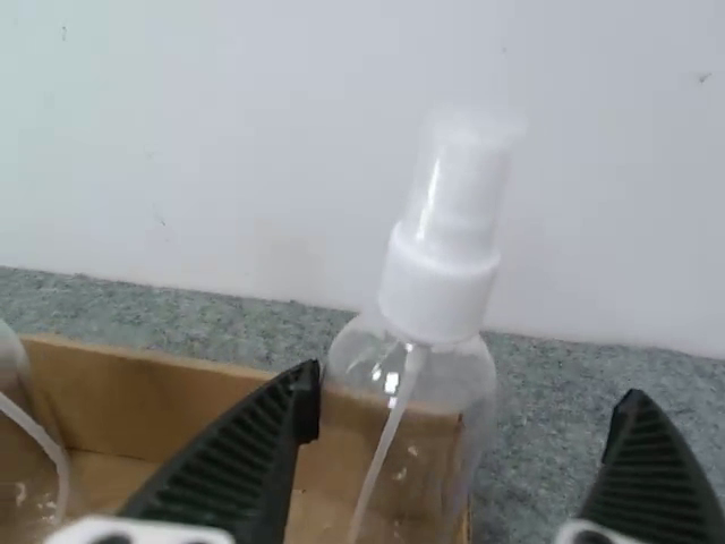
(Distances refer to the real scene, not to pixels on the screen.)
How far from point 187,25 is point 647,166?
19.7cm

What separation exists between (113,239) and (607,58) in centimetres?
25.3

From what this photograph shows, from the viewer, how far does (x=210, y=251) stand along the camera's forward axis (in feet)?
0.897

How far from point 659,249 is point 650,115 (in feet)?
0.205

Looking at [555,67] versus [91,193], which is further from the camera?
[91,193]

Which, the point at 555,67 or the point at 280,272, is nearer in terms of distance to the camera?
the point at 555,67

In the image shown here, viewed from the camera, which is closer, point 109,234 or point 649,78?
point 649,78

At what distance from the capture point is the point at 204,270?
0.919 feet

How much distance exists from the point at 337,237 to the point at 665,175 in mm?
148

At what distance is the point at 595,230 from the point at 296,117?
143 mm

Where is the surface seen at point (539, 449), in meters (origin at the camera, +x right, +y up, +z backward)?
(0.066, -0.070, -0.203)

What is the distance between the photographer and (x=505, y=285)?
253mm

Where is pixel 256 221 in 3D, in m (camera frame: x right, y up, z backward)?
(-0.059, 0.026, -0.260)

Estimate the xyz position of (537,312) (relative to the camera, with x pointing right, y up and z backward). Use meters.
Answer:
(0.083, -0.020, -0.257)

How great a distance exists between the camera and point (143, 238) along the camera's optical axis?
27.6 centimetres

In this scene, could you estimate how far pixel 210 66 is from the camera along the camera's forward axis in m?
0.219

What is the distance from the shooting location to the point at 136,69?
22.5 centimetres

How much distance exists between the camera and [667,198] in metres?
0.217

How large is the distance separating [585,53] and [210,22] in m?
0.148

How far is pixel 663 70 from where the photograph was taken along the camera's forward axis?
0.192 m

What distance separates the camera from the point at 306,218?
0.832ft
